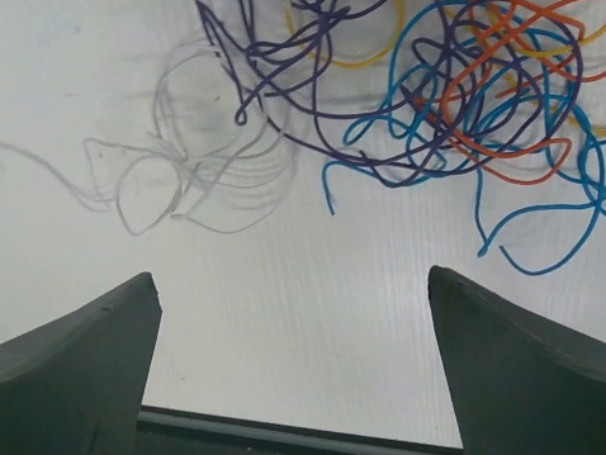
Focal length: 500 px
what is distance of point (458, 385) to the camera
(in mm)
125
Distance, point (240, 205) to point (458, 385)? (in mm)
177
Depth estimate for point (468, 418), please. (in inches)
4.6
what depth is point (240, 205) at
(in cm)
27.6
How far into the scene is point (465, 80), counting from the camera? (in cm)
20.8
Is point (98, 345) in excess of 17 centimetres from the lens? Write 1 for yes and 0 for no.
0
